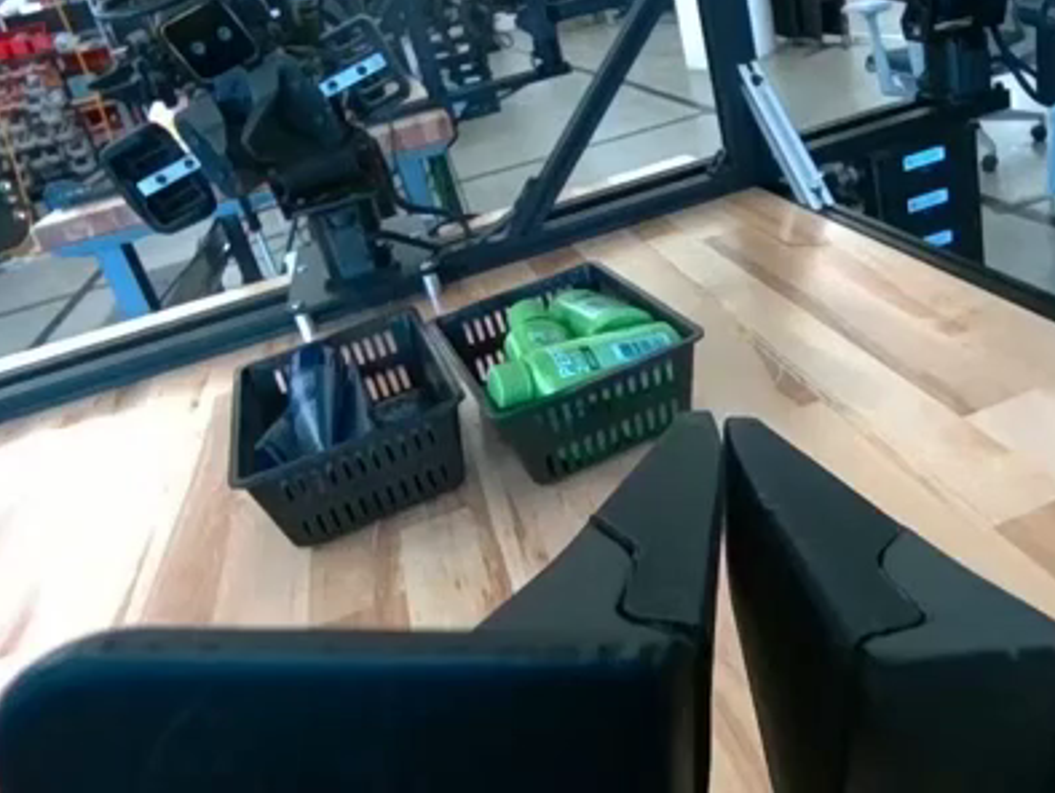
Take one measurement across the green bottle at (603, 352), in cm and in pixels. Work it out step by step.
True size ≈ 9.8 cm
Edge pixels: (487, 391), (673, 330)
Size in pixels = sqrt((673 - 487)^2 + (391 - 330)^2) = 196 px
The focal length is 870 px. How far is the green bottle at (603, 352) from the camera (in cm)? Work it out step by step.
Depth = focal length * true size / size in pixels = 870 * 9.8 / 196 = 43.5 cm
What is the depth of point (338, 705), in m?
0.04
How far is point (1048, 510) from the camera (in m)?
0.34
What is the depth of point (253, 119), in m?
0.51
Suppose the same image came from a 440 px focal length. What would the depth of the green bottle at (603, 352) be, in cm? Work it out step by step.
Depth = focal length * true size / size in pixels = 440 * 9.8 / 196 = 22.0 cm
